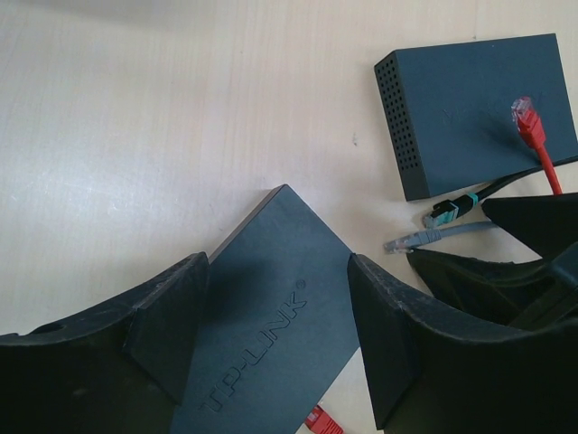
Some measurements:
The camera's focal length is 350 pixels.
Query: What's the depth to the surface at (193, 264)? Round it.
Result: Roughly 13 centimetres from the viewpoint.
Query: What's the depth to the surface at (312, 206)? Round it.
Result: Roughly 23 centimetres from the viewpoint.
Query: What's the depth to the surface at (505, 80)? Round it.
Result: Roughly 25 centimetres from the viewpoint.
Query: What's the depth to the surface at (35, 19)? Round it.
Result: Roughly 18 centimetres from the viewpoint.
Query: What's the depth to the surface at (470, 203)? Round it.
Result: Roughly 25 centimetres from the viewpoint.
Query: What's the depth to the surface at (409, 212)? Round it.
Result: Roughly 25 centimetres from the viewpoint.
